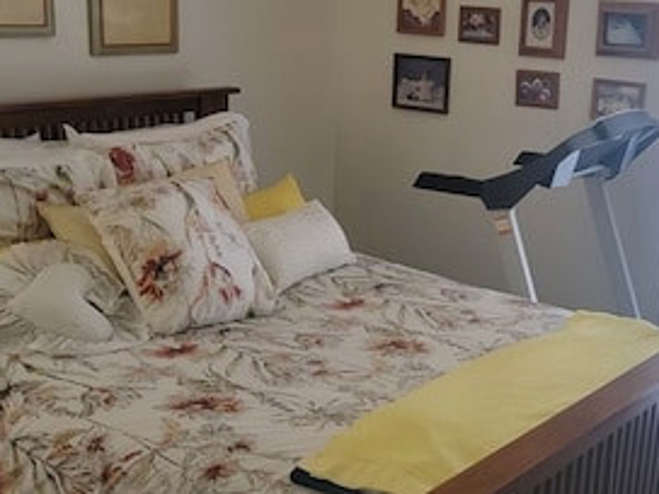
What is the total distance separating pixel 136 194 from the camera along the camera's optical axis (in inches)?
108

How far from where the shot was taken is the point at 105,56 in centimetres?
342

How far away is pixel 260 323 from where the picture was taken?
2.74 meters

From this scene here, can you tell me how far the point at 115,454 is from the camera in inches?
80.6

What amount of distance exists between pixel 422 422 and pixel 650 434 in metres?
0.48

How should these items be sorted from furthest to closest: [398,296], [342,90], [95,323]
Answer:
[342,90]
[398,296]
[95,323]

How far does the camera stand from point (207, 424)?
6.93ft

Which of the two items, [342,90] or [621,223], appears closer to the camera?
[621,223]

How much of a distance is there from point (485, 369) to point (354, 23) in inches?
85.0

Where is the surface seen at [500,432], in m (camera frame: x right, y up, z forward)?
(0.34, -0.37, 1.99)

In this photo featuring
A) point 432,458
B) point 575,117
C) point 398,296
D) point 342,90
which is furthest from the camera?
point 342,90

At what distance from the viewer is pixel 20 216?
2.78 meters

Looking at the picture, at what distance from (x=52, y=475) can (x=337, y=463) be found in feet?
2.04

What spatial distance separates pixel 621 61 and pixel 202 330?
5.63 ft

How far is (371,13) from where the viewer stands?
4.06 m

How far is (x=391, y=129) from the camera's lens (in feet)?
13.4

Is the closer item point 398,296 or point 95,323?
point 95,323

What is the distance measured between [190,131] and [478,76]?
113 centimetres

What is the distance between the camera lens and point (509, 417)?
206 centimetres

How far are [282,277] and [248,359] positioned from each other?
0.54 m

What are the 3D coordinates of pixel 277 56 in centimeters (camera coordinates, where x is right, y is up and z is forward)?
(-19, 73, 398)

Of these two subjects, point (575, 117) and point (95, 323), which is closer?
point (95, 323)

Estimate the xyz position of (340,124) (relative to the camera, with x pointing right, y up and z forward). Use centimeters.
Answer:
(5, 51, 424)
